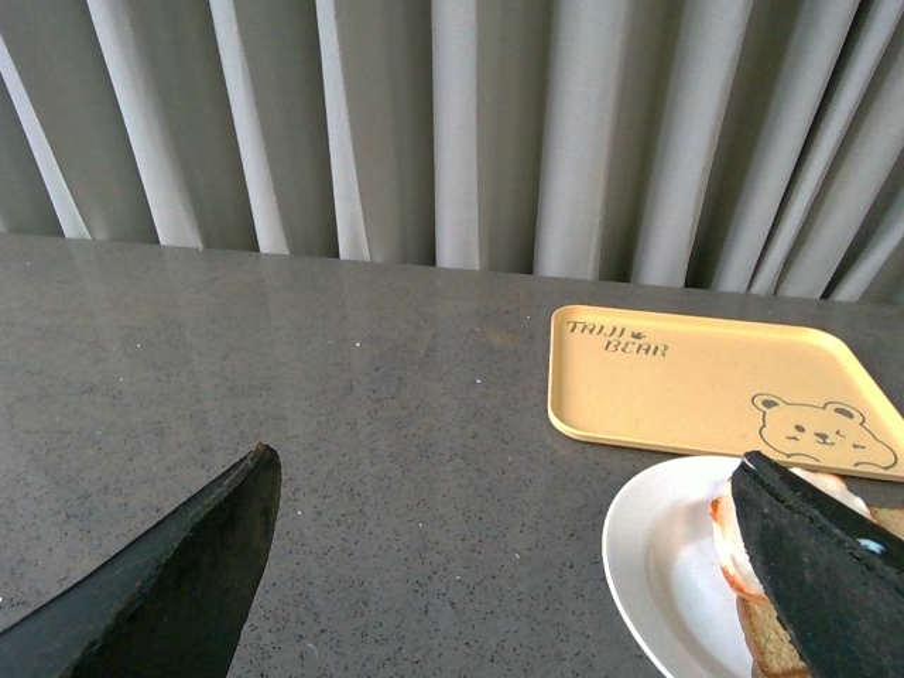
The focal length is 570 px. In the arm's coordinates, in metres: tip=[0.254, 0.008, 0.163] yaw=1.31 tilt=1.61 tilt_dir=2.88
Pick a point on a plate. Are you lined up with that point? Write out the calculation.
Plate: at (673, 596)
Going straight down, the gripper lands: below the image
Error right in the image ≈ 0.135 m
Error up in the image ≈ 0.154 m
Image right, in the arm's axes = (cos(yaw), sin(yaw)) = (cos(1.31), sin(1.31)) = (0.258, 0.966)
Image up, in the arm's axes = (-sin(yaw), cos(yaw)) = (-0.966, 0.258)
Move = error right · image right + error up · image up = 0.135 · (0.258, 0.966) + 0.154 · (-0.966, 0.258) = (-0.114, 0.170) m
Target = tip + move = (0.254, 0.008) + (-0.114, 0.170) = (0.140, 0.178) m
Distance to move = √((-0.114)² + 0.170²) = 0.205 m
Lined up (within 0.02 m)? 0.205 ≥ 0.02, so no
